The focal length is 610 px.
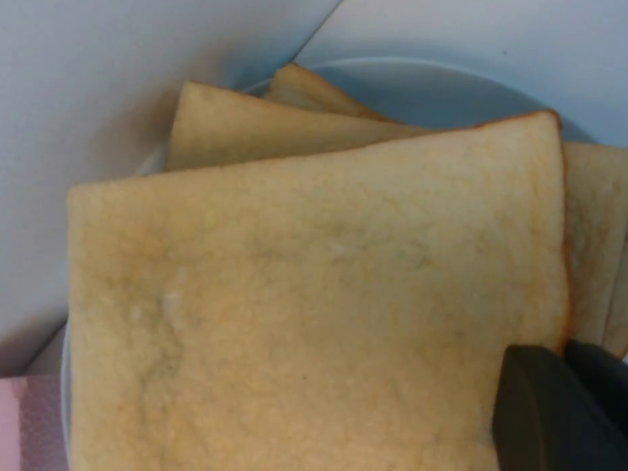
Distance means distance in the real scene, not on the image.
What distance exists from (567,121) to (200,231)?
11.2 centimetres

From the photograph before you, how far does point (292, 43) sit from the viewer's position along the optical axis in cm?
21.2

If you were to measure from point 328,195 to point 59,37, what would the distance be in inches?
3.11

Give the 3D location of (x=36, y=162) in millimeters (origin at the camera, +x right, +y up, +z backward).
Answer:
(-78, 20, -172)

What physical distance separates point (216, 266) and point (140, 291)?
0.77 inches

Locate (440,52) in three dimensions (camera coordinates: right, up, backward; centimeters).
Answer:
(4.1, 6.0, -19.8)

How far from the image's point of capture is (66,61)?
15.6 centimetres

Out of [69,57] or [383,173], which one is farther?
[69,57]

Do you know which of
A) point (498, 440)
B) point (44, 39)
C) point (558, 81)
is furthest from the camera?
point (558, 81)

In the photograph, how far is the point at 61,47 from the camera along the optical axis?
5.98 inches

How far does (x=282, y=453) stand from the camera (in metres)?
0.127

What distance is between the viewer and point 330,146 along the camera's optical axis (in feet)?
0.488

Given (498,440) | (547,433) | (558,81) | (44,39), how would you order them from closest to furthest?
(547,433), (498,440), (44,39), (558,81)

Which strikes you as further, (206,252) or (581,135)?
(581,135)

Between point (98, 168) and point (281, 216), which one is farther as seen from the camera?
point (98, 168)

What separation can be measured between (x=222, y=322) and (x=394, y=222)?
44mm

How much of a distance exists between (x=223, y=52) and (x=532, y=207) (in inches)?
4.58

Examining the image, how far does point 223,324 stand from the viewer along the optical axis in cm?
13.3

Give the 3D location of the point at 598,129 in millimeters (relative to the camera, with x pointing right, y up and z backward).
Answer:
(84, 31, -180)

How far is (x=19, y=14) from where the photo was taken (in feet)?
0.455

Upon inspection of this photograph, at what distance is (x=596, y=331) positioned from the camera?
127 millimetres

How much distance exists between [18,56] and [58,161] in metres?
0.038

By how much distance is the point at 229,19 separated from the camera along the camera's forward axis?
0.185 meters
